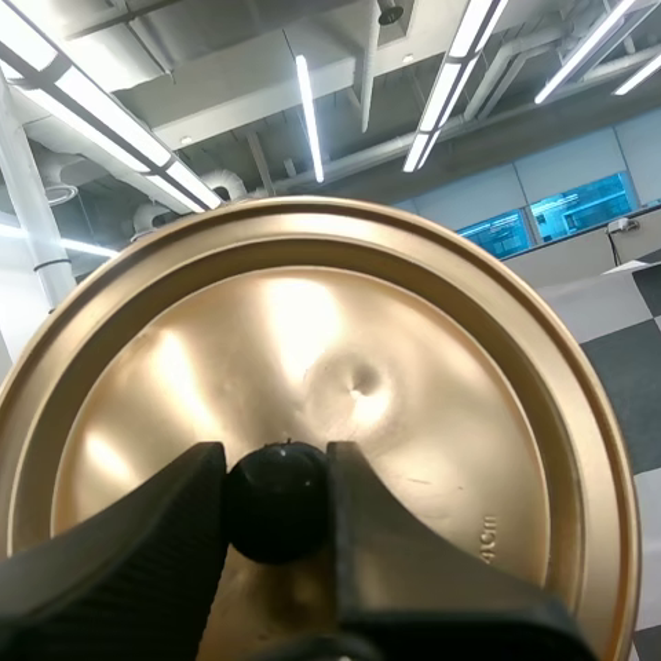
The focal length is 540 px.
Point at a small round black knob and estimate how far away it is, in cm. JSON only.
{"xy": [274, 510], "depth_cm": 11.7}
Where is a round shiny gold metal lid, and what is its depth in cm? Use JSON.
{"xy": [311, 320], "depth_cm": 15.8}
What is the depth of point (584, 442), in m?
0.136
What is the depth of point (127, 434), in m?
0.153
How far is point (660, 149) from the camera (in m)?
5.300
